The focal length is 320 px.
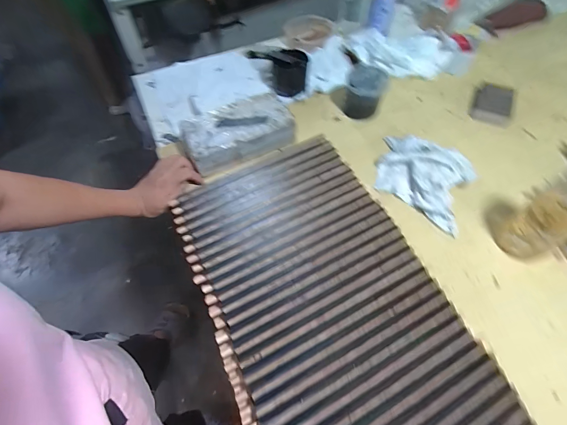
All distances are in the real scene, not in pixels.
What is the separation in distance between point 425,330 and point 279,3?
1.636m

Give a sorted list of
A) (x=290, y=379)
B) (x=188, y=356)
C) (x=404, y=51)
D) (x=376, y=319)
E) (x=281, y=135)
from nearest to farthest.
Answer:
(x=290, y=379), (x=376, y=319), (x=281, y=135), (x=404, y=51), (x=188, y=356)

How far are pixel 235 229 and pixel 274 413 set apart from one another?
0.250 metres

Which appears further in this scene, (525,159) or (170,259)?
(170,259)

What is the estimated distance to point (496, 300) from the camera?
0.502 meters

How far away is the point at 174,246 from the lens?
141.0 centimetres

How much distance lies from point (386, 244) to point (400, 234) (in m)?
0.028

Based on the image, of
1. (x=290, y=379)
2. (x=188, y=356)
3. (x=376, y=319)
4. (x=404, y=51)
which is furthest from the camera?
(x=188, y=356)

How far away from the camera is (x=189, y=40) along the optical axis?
1222 mm

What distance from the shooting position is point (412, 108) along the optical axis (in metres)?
0.705

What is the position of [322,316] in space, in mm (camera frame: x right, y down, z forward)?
(51, 137, 426)

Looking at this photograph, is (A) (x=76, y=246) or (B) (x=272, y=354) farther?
(A) (x=76, y=246)

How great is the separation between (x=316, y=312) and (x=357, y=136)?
1.279 feet

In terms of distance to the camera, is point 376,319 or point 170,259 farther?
point 170,259

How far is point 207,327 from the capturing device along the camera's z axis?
123.9cm

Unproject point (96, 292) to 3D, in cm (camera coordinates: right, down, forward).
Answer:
(-81.6, 34.9, 136.5)

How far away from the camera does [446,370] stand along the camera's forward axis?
40.0 cm

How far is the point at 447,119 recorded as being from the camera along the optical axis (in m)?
0.711

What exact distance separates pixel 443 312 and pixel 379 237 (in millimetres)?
129

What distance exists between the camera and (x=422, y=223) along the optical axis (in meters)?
0.565

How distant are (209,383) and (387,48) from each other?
1.192 m

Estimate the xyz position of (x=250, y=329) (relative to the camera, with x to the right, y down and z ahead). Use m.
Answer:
(-0.044, 0.153, 0.419)

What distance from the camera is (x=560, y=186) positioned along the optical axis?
446 millimetres
